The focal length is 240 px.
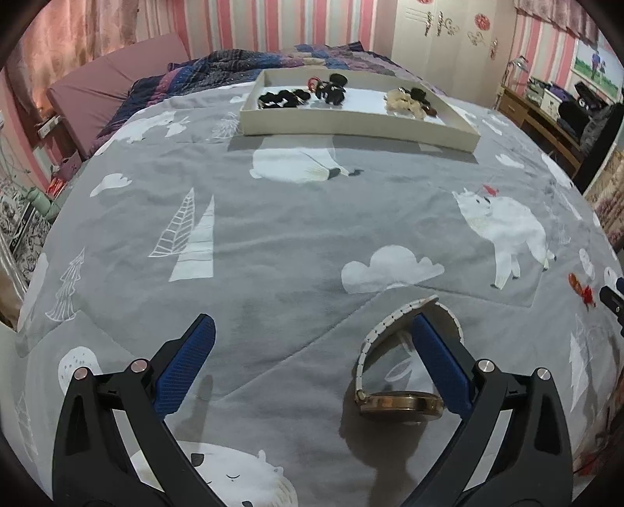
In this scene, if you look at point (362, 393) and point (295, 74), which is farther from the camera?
point (295, 74)

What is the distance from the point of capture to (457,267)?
16.9 cm

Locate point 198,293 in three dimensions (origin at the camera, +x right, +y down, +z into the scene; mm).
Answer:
(-77, 31, 150)

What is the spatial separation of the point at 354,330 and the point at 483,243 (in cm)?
15.2

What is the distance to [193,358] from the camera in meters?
0.086

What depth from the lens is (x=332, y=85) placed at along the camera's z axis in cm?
31.3

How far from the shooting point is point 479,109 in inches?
17.57

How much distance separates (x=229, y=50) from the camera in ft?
4.256

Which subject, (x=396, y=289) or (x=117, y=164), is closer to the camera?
(x=396, y=289)

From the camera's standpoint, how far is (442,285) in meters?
0.159

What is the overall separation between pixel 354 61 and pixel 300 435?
2.063 metres

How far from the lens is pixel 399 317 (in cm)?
12.7

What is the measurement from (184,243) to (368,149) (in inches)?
8.58

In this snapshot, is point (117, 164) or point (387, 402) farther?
point (117, 164)

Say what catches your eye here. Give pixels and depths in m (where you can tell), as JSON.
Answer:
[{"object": "watch", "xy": [397, 403], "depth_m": 0.085}, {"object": "shallow cream tray", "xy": [351, 128], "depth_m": 0.266}, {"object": "folded quilt", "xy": [218, 70], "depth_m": 1.285}, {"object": "pendant", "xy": [581, 290]}]

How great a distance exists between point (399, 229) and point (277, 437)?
17.4cm

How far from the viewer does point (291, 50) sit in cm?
186.1

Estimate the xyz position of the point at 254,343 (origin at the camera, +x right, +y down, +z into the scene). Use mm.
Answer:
(-34, 57, 134)
